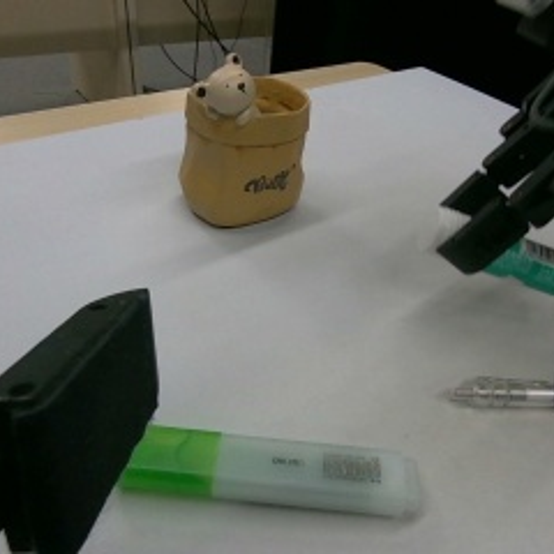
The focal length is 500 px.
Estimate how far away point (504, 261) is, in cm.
26.0
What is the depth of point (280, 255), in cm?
32.0
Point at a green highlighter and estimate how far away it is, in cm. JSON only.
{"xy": [275, 469], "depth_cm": 19.3}
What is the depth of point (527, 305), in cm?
31.4
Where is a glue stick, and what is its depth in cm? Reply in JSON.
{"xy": [536, 264], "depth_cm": 26.0}
